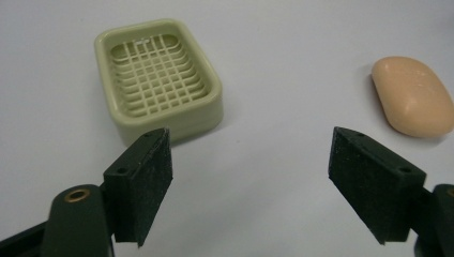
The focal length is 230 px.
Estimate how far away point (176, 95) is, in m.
0.19
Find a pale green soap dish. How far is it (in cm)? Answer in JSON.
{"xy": [161, 82], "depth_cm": 19.7}
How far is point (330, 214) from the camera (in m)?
0.15
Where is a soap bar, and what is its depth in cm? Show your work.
Pixel: (413, 94)
Opposite edges: (383, 107), (443, 85)
Apparent size = √((443 − 383)² + (107 − 85)²) = 64 px
True size ≈ 5.5 cm
Distance = focal length × true size / apparent size = 230 × 5.5 / 64 = 19.8 cm
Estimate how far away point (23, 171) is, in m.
0.16
